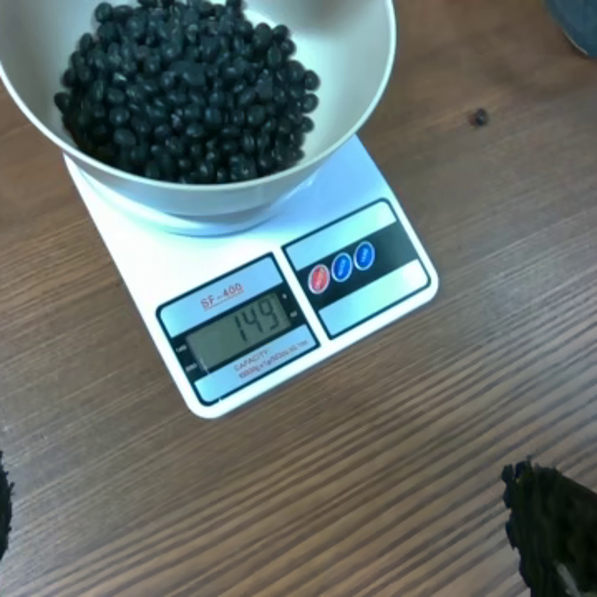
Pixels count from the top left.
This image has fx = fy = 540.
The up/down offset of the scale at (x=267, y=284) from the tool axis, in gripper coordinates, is 0.044 m down.
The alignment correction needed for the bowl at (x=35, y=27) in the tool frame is 0.106 m to the left and 0.077 m up.
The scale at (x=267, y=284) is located 0.189 m from the end effector's fingertips.
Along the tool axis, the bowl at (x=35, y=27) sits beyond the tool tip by 0.197 m.
